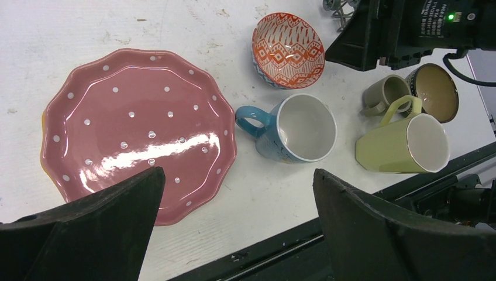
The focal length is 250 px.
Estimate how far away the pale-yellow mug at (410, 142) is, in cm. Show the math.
Real size ≈ 10.5 cm
Endpoints: (381, 171), (435, 118)
Size in the image = √((435 − 381)² + (171 − 118)²) = 76 px
Depth = focal length × real size ÷ size in the image = 250 × 10.5 ÷ 76 = 34.5 cm
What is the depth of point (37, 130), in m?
0.291
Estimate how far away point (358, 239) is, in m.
0.088
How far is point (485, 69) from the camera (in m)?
0.629
